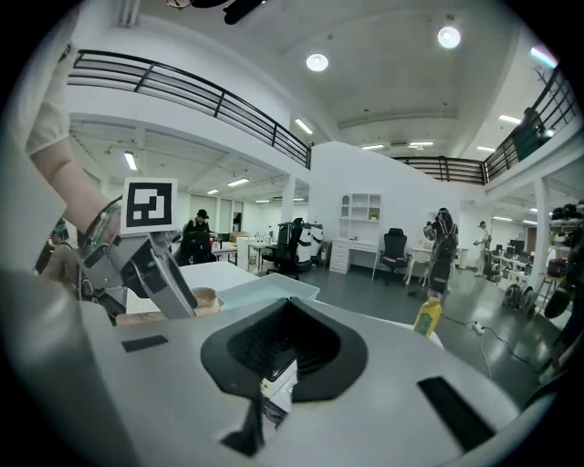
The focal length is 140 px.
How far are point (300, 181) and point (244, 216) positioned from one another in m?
3.15

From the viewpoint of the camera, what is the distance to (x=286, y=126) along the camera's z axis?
358.6 cm

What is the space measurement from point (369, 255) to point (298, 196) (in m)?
3.57

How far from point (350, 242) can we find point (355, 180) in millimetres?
1570

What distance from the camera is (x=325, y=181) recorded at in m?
3.67

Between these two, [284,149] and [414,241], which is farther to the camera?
[284,149]

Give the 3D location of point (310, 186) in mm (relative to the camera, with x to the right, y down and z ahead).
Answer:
(564, -1362, 4022)

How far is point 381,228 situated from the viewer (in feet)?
9.37

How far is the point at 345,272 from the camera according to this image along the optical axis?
2934 mm

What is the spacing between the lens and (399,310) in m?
1.48

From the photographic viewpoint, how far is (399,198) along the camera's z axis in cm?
261.6

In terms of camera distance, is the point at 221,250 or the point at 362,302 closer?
the point at 362,302

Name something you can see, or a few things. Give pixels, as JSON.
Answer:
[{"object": "pan", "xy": [265, 290]}]

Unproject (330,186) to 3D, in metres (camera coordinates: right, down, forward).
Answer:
(1.049, -1.223, 3.559)

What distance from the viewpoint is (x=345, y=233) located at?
330.7 cm

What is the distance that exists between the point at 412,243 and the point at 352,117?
220.19 inches

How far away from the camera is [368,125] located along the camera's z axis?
478.1 cm

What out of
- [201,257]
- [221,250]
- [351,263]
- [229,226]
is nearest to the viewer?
[201,257]
